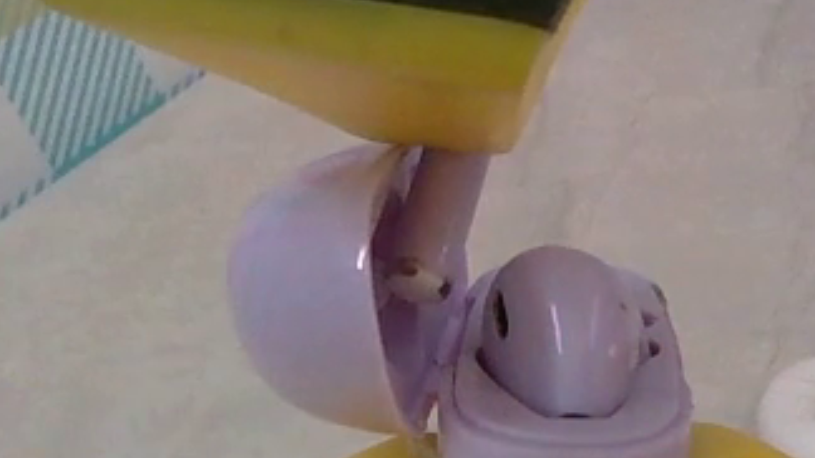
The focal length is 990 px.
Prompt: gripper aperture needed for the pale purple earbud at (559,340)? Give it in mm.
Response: 12 millimetres.

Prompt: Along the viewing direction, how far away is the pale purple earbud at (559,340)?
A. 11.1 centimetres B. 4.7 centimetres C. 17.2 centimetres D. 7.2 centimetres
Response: D. 7.2 centimetres

